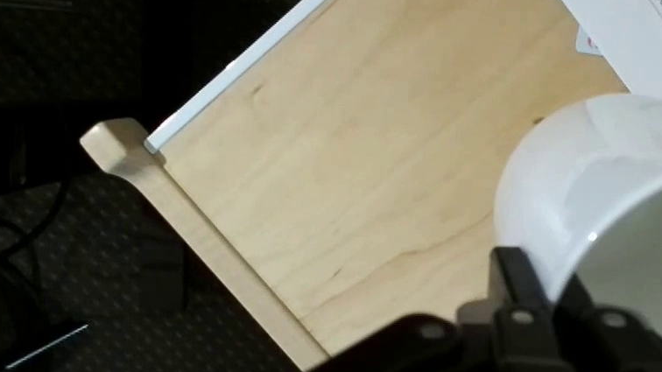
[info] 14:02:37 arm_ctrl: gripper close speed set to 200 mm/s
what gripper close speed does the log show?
the log shows a gripper close speed of 200 mm/s.
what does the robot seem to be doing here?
it looks like it's holding or grabbing a shiny white cup-like thing over a wooden surface.
I'd like to know which is nearer the camera: the point at <139, 195> or the point at <290, 340>.
point at <290, 340>
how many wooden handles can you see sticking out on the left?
just one
Give me the range from the camera to the tray at pixel <352, 162>. (in centimeters)
36.8
Say the depth of the point at <298, 115>. (in centimeters)
36.9
Compared with the point at <355, 85>, is the point at <158, 265> closer to the camera? Yes or no?
no
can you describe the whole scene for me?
a black gripper is at the bottom right, up against a glossy white rounded object that looks like a cup or bowl. behind it is a light wooden surface with a white rim and a pale wooden bar along one edge. the floor on the left is dark and speckled, with some cables on it.
